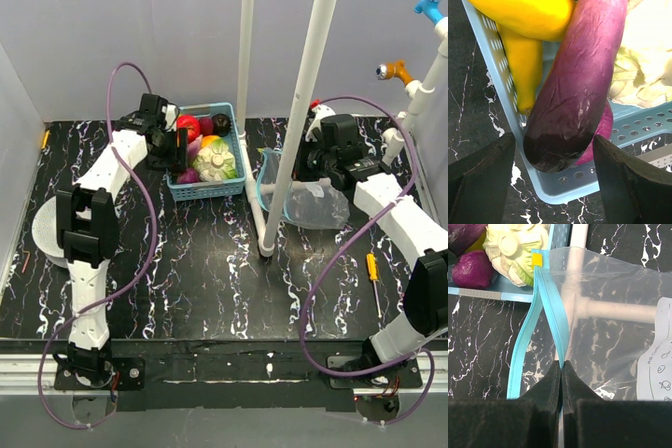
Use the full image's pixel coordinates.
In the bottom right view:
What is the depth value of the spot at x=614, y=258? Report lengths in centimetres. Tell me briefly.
Depth: 32.2 centimeters.

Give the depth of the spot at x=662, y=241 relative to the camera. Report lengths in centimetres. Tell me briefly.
29.9 centimeters or so.

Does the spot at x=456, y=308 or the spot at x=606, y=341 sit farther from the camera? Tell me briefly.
The spot at x=456, y=308.

